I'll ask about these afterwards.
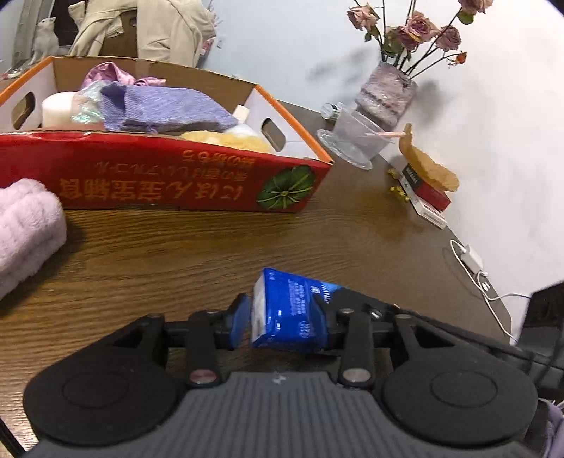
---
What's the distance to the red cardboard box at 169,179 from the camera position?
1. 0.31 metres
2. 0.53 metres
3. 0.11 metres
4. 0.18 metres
4. 0.18 metres

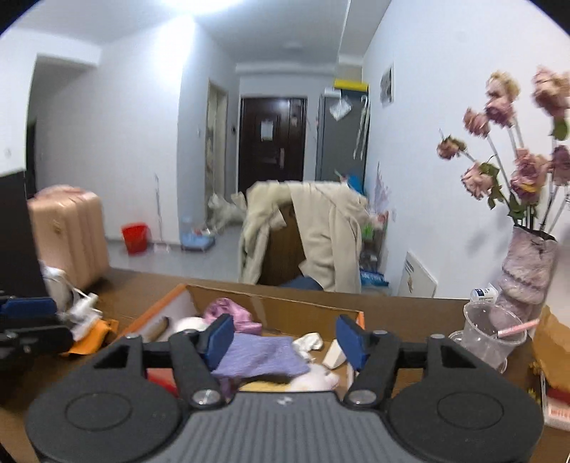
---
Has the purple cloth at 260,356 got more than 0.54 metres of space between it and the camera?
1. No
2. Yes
1. No

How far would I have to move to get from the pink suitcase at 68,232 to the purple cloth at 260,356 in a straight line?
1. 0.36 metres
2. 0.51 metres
2. 0.51 metres

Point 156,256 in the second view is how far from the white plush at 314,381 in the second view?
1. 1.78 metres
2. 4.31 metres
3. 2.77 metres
3. 2.77 metres

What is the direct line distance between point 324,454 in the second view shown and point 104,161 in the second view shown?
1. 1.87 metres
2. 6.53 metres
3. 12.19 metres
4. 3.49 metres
4. 3.49 metres

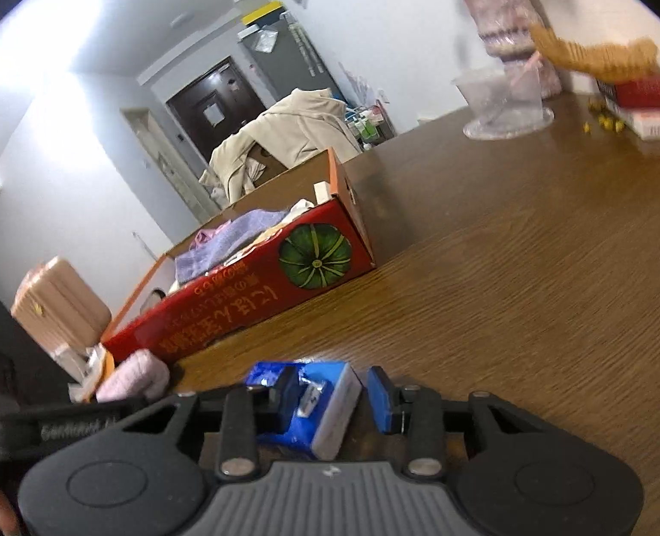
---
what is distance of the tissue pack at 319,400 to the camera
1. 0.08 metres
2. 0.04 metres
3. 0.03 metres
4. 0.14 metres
4. 0.14 metres

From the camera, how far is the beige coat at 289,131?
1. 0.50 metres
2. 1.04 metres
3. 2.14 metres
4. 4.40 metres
2. 1.04 metres

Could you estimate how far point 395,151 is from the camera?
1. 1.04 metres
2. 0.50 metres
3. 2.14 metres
2. 0.50 metres

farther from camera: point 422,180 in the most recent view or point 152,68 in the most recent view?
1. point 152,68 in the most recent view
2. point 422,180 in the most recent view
1. point 152,68 in the most recent view

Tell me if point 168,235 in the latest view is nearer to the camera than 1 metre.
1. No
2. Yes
1. No

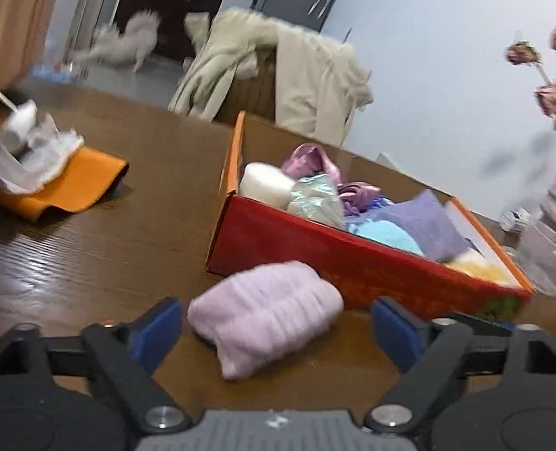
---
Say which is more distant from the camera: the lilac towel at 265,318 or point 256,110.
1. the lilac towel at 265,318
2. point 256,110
2. point 256,110

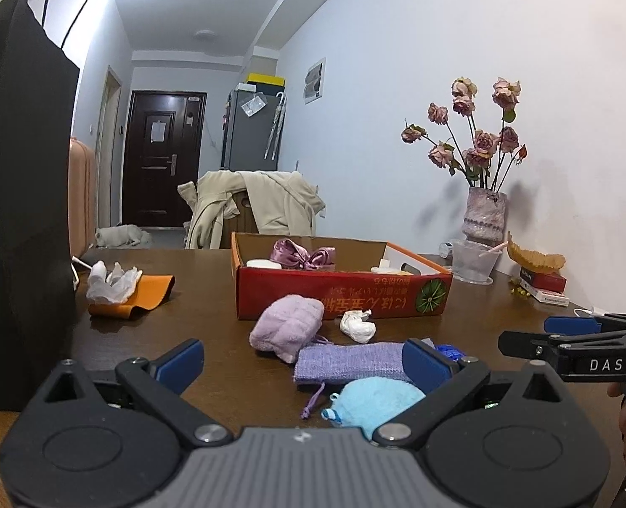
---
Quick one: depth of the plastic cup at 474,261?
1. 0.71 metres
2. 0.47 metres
1. 0.71 metres

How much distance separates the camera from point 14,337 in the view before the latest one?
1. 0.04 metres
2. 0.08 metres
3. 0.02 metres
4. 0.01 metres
2. 0.08 metres

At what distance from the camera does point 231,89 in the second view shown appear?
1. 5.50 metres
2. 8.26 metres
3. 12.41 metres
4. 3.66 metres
4. 3.66 metres

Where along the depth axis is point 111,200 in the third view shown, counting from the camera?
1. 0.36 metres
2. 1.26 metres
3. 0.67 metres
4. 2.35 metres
4. 2.35 metres

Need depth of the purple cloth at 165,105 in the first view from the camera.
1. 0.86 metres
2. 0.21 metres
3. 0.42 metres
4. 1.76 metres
2. 0.21 metres

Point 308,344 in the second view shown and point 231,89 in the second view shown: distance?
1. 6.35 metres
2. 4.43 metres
2. 4.43 metres

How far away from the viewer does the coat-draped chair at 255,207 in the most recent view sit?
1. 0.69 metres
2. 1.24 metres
2. 1.24 metres

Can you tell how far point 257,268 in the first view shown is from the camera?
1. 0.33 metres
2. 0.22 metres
2. 0.22 metres

